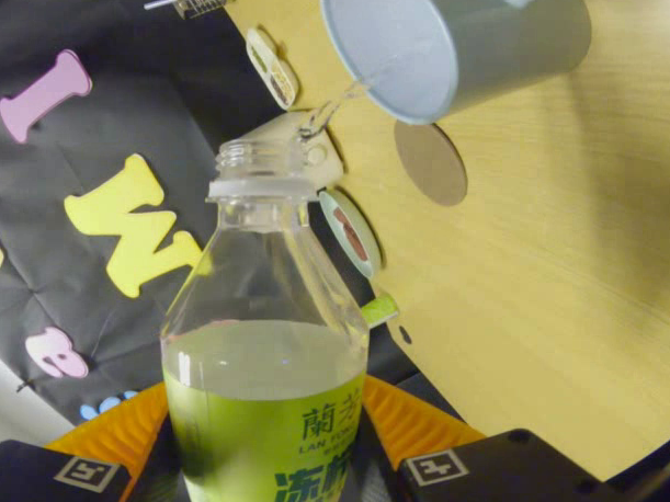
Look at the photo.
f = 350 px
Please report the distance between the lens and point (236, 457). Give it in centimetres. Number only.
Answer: 8
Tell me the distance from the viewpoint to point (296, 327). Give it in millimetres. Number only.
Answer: 90
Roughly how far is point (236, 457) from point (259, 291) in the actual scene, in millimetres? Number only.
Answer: 58
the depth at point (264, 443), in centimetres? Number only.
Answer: 8
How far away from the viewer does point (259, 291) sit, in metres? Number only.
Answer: 0.09
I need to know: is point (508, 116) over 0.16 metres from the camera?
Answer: Yep
